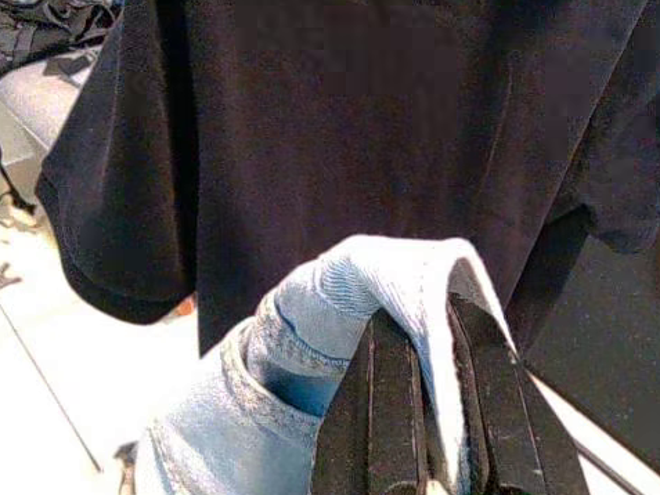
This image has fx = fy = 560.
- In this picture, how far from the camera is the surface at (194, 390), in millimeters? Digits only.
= 151
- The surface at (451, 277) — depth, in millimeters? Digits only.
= 94
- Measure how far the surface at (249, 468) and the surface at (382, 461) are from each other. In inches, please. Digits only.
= 3.3
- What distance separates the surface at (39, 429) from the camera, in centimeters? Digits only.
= 87.0
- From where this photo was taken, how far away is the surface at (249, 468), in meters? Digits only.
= 0.141
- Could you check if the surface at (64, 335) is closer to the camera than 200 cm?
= Yep
